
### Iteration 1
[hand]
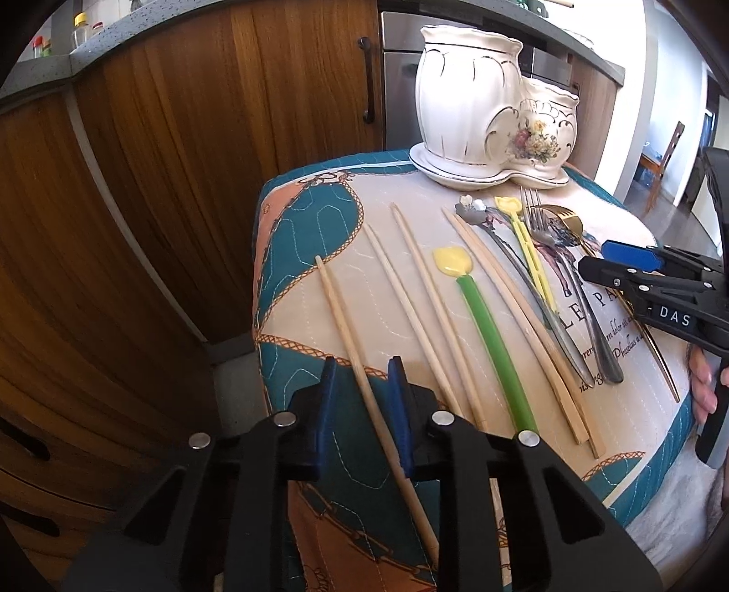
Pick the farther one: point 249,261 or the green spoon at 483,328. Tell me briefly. Point 249,261 is more distant.
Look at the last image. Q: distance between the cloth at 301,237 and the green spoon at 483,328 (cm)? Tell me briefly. Estimated: 13.4 centimeters.
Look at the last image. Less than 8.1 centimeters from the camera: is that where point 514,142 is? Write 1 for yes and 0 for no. 0

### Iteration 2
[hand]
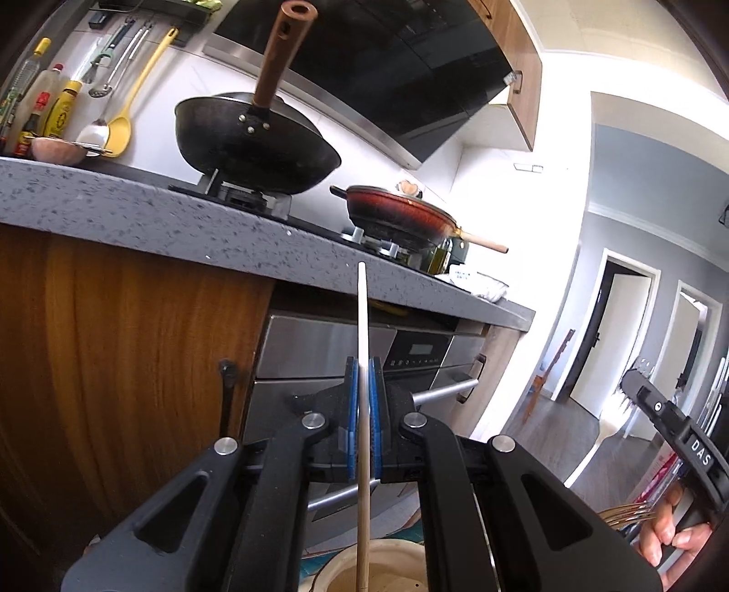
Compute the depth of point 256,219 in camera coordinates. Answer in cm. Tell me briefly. Approximately 19.3 centimeters.
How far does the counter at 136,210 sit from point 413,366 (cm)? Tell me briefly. They're about 45.5 centimeters apart.
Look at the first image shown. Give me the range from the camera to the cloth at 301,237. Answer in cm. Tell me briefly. Maybe 19.3 centimeters.

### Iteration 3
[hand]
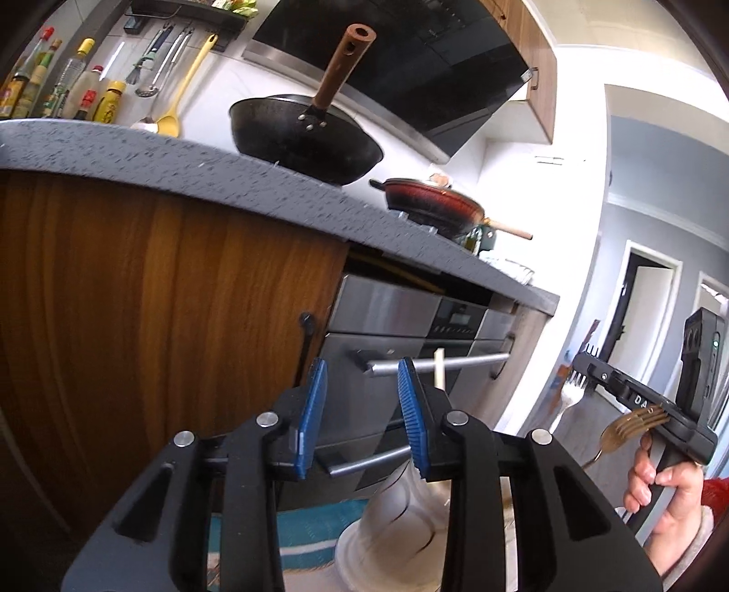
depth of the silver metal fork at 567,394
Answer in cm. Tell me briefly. 20.7 centimeters from the camera.
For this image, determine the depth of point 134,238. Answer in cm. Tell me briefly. Roughly 18.2 centimeters from the viewpoint.
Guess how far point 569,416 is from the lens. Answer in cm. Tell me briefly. The camera is 190.8 centimeters from point 569,416.
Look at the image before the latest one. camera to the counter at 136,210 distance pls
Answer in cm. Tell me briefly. The camera is 13.1 centimeters from the counter at 136,210.

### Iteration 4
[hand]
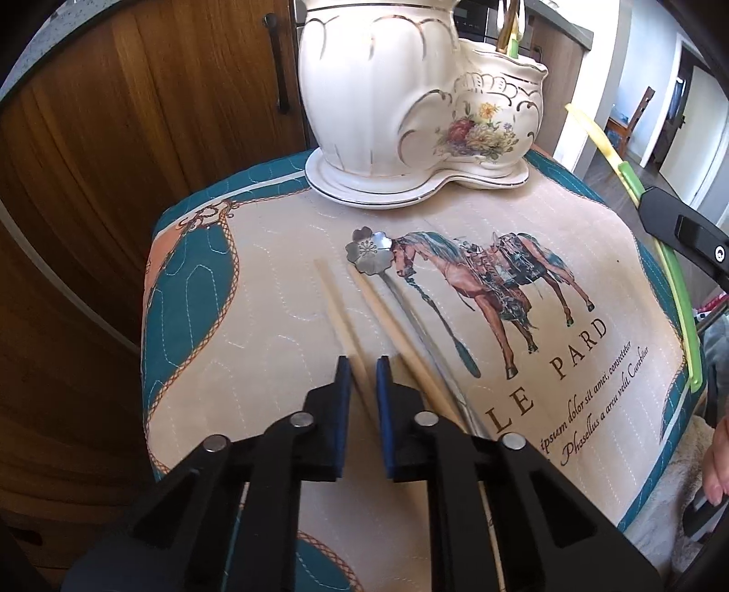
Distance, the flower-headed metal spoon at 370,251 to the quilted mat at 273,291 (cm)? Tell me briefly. Straight line: 6.0 centimeters.
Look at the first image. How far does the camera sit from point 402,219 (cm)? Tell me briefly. The depth is 20.2 centimeters.
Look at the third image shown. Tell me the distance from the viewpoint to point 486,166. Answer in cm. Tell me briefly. Close to 126.1 centimeters.
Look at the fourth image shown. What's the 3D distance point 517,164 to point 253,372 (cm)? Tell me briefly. Roughly 23.9 centimeters.
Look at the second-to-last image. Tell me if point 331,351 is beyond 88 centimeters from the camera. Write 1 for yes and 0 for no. 0
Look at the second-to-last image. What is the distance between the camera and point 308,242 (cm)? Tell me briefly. Point 308,242 sits about 28.9 centimeters away.
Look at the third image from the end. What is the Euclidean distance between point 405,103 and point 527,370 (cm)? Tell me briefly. The distance is about 108.2 centimeters.
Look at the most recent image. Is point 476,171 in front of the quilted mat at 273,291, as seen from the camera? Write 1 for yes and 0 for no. 0
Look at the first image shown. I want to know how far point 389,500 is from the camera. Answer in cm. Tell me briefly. Roughly 9.0 centimeters.
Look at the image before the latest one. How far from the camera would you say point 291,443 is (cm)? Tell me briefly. Estimated at 7.3 centimeters.
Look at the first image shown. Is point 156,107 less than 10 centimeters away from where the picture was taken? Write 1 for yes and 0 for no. 0
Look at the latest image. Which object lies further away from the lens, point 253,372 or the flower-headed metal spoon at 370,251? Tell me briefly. The flower-headed metal spoon at 370,251 is further away.
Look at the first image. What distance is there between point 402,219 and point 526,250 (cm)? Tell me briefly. Looks like 9.5 centimeters.
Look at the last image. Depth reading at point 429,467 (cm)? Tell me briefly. About 6.4 centimeters.
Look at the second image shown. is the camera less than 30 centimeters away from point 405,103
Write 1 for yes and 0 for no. 0
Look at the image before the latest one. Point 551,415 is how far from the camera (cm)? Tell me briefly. Around 179.3 centimeters.
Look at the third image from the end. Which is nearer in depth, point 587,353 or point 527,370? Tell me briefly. Going with point 527,370.
